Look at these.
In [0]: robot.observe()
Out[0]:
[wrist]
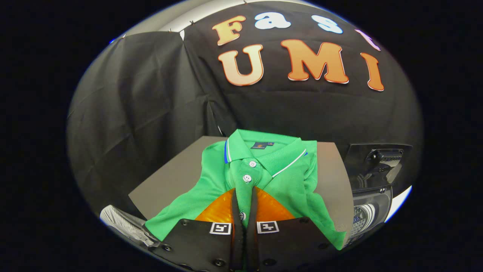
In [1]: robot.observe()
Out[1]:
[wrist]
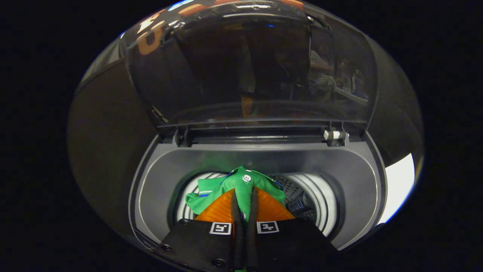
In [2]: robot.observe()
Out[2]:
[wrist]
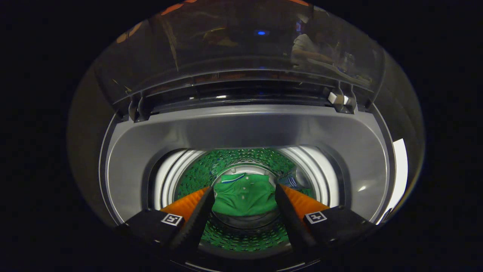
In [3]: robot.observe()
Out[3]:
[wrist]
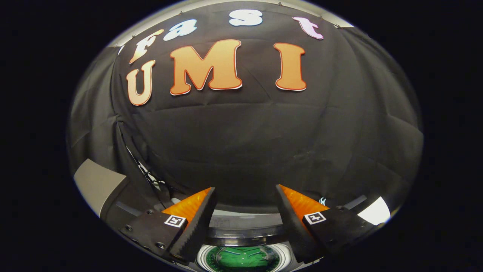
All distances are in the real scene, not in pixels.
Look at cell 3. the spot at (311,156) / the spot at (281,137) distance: 257 mm
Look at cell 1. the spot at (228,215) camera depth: 84 mm
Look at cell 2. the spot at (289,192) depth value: 121 mm
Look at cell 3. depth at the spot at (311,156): 669 mm
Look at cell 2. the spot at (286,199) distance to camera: 109 mm
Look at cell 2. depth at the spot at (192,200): 111 mm
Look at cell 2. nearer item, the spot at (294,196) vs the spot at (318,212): the spot at (318,212)
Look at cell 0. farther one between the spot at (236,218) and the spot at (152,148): the spot at (152,148)
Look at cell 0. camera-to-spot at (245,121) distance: 971 mm
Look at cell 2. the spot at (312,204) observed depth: 90 mm
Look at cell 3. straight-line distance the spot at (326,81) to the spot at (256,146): 562 mm
